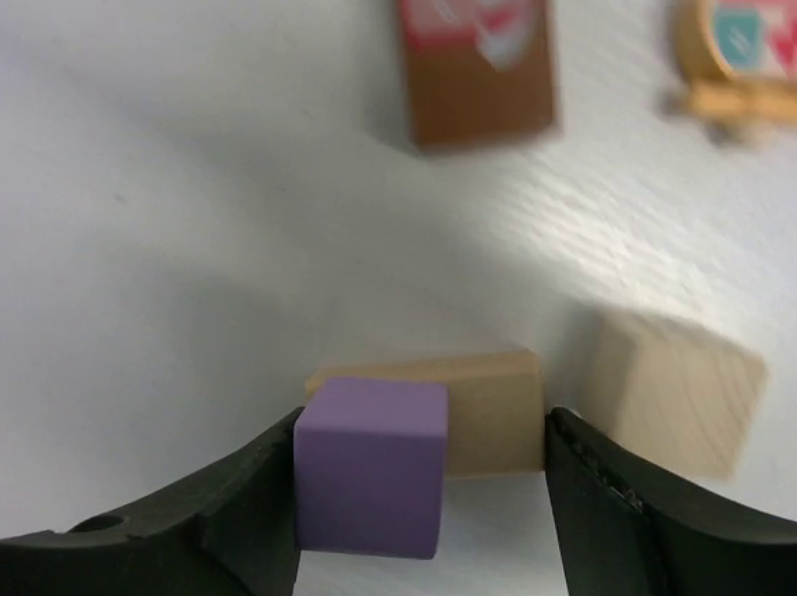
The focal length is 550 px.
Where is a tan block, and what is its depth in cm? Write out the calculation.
Position in the image: (669, 386)
Endpoints: (592, 368), (750, 421)
Size in the image = √((750 − 592)² + (421 − 368)²) = 167 px
Real size ≈ 3.9 cm
Distance from the camera = focal length × real size ÷ size in the image = 550 × 3.9 ÷ 167 = 12.8 cm
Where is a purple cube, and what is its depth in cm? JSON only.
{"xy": [369, 435], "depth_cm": 11.1}
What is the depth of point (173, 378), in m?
0.150
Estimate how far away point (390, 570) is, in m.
0.163
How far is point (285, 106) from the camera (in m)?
0.133
